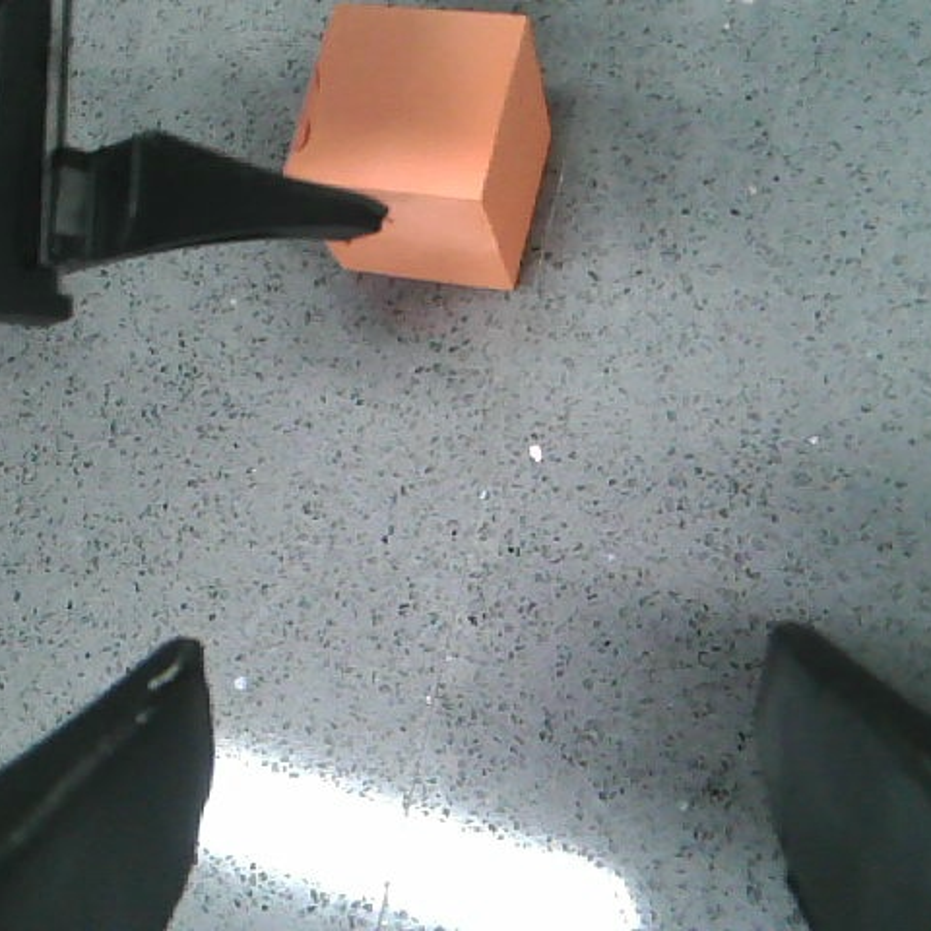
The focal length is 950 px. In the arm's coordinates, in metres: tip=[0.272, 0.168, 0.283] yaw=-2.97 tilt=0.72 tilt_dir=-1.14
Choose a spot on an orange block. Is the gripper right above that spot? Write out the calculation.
Orange block: at (425, 115)
Where the gripper would land: (640, 741)
Gap right in the image ≈ -0.041 m
Gap up in the image ≈ 0.168 m
Image right, in the arm's axes = (cos(yaw), sin(yaw)) = (cos(-2.97), sin(-2.97)) = (-0.985, -0.171)
Image up, in the arm's axes = (-sin(yaw), cos(yaw)) = (0.171, -0.985)
Move = gap right × image right + gap up × image up = -0.041 × (-0.985, -0.171) + 0.168 × (0.171, -0.985) = (0.069, -0.158) m
Target = tip + move = (0.272, 0.168) + (0.069, -0.158) = (0.341, 0.010) m
Distance to move = √(0.069² + (-0.158)²) = 0.172 m
Lined up (within 0.02 m)? 0.172 ≥ 0.02, so no
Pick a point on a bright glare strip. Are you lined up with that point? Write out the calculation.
Bright glare strip: at (460, 877)
Where the gripper would land: (640, 741)
Gap right in the image ≈ -0.053 m
Gap up in the image ≈ -0.035 m
Image right, in the arm's axes = (cos(yaw), sin(yaw)) = (cos(-2.97), sin(-2.97)) = (-0.985, -0.171)
Image up, in the arm's axes = (-sin(yaw), cos(yaw)) = (0.171, -0.985)
Move = gap right × image right + gap up × image up = -0.053 × (-0.985, -0.171) + (-0.035) × (0.171, -0.985) = (0.046, 0.044) m
Target = tip + move = (0.272, 0.168) + (0.046, 0.044) = (0.318, 0.212) m
Distance to move = √(0.046² + 0.044²) = 0.064 m
Lined up (within 0.02 m)? 0.064 ≥ 0.02, so no
